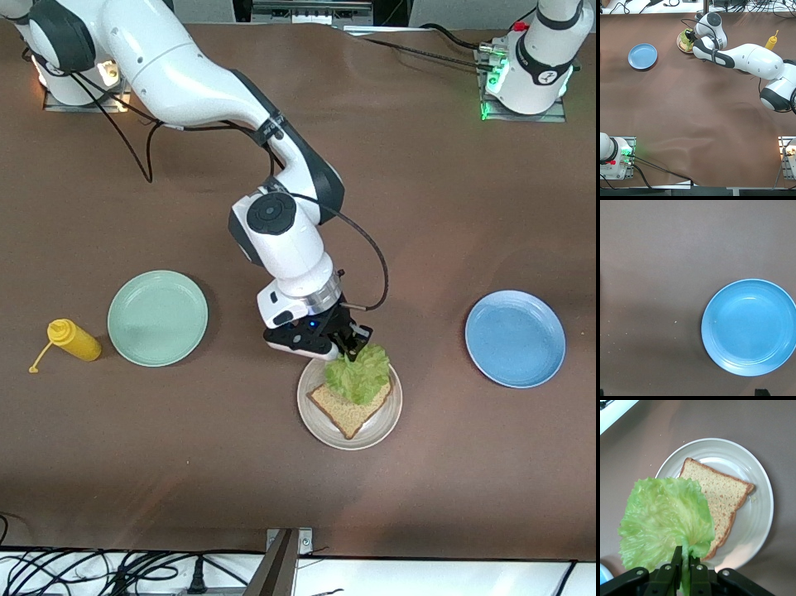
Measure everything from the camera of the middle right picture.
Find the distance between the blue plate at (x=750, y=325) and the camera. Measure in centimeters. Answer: 52.9
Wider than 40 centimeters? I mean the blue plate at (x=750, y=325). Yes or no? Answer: no
